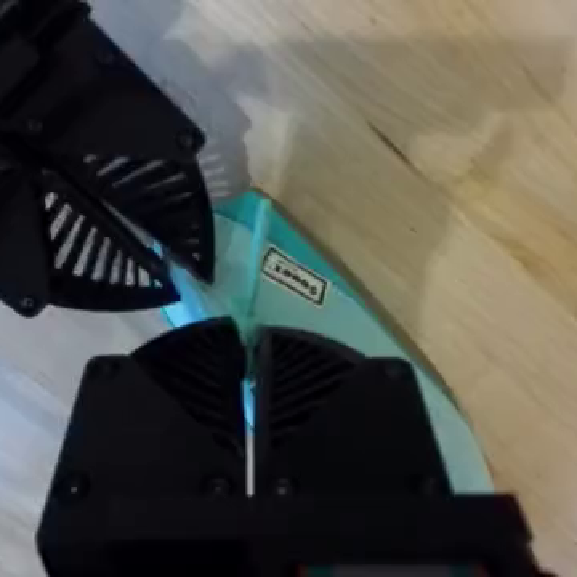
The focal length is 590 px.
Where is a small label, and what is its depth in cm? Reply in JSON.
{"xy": [281, 270], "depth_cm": 24.2}
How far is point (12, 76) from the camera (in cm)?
15.6
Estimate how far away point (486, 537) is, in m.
0.099
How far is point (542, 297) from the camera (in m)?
0.308
